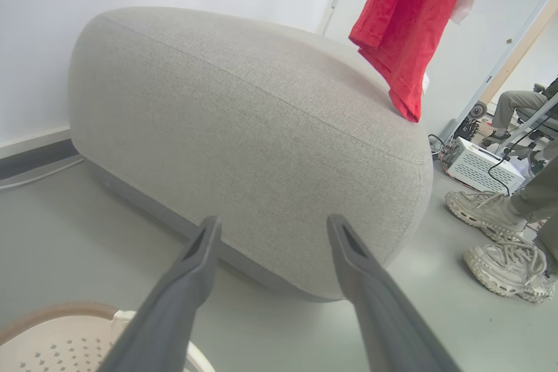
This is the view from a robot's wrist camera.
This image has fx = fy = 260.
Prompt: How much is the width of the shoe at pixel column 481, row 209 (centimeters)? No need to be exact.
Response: 14cm

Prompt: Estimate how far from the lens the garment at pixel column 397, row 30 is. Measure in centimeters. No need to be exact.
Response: 34cm

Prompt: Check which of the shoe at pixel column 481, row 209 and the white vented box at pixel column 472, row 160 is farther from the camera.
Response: the white vented box

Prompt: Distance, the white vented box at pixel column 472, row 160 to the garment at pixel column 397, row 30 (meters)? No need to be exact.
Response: 1.10m

